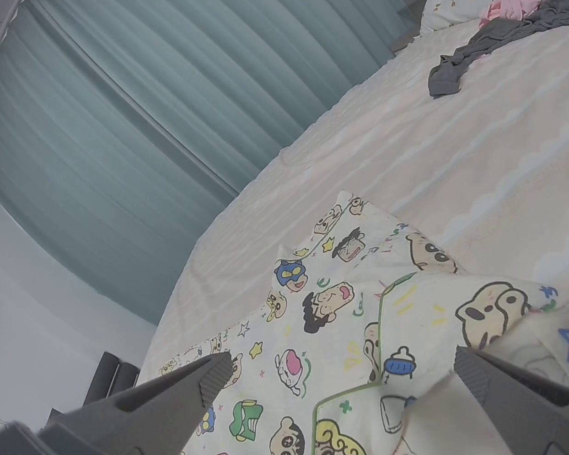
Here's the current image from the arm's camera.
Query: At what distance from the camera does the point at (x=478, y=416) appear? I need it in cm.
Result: 7 cm
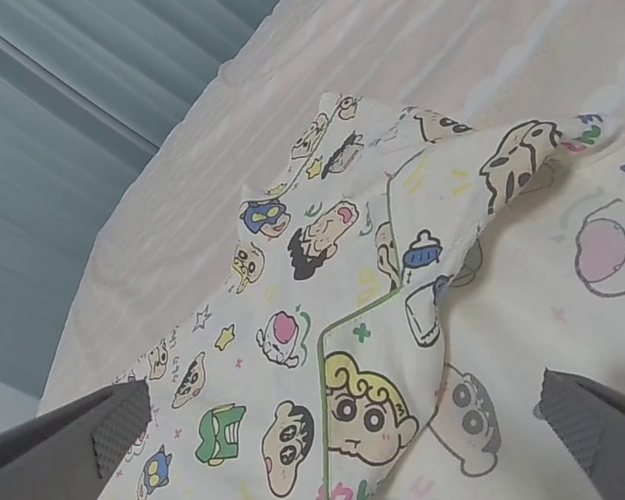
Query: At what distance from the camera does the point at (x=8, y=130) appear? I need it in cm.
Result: 134 cm
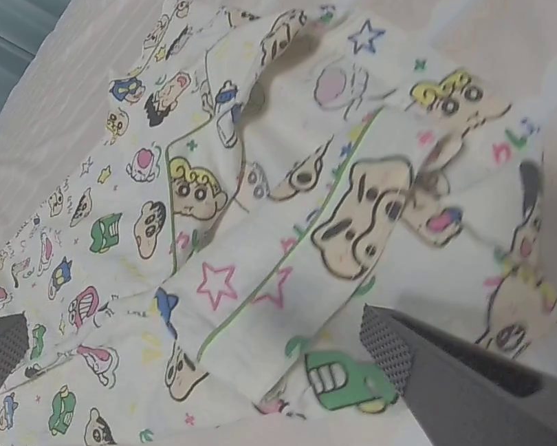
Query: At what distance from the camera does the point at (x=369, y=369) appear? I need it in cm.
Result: 15 cm
